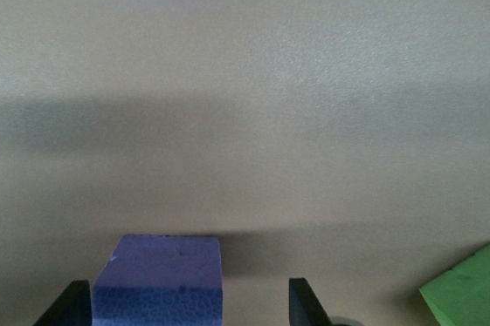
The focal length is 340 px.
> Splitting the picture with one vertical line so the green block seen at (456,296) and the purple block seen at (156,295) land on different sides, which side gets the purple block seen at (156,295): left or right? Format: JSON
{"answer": "left"}
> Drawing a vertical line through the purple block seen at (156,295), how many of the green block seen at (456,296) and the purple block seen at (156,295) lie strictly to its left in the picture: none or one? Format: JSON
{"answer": "none"}
